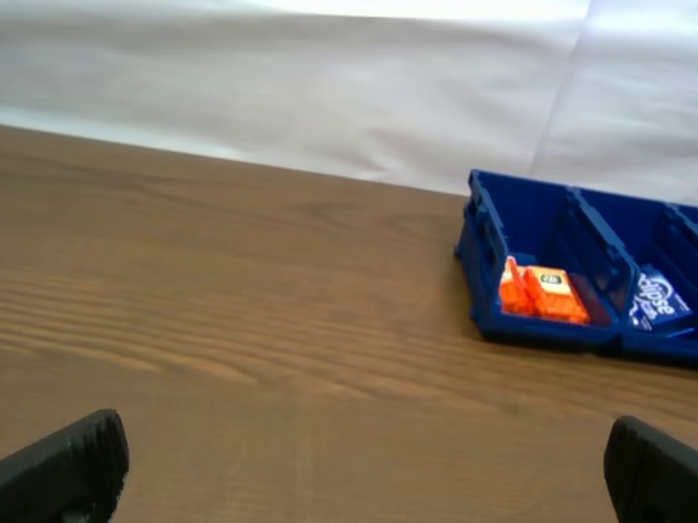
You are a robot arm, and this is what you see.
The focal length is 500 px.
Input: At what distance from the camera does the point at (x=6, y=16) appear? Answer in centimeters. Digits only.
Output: 54.3
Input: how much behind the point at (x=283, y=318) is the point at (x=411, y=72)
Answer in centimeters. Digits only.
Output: 16.5
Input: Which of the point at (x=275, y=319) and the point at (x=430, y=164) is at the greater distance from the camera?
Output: point at (x=430, y=164)
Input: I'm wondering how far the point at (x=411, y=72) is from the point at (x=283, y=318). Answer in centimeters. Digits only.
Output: 32.1
